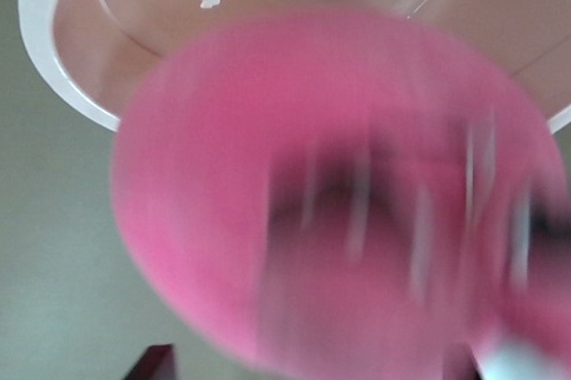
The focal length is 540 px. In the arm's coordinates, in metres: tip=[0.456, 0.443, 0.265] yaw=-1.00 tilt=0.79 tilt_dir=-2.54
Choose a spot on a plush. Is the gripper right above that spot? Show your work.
Plush: pixel (310, 379)
Where the gripper would land: (308, 359)
Error right in the picture ~ 0.001 m
Error up in the picture ~ 0.002 m
Picture right, in the arm's axes = (cos(yaw), sin(yaw)) = (cos(-1.00), sin(-1.00)) = (0.540, -0.841)
Picture up, in the arm's axes = (-sin(yaw), cos(yaw)) = (0.841, 0.540)
Move = error right * picture right + error up * picture up = 0.001 * (0.540, -0.841) + 0.002 * (0.841, 0.540) = (0.002, 0.000) m
New position = tip + move = (0.456, 0.443) + (0.002, 0.000) = (0.458, 0.443) m
Length of the move = sqrt(0.002**2 + 0.000**2) = 0.002 m
Lined up (within 0.02 m)? 0.002 < 0.02, so yes
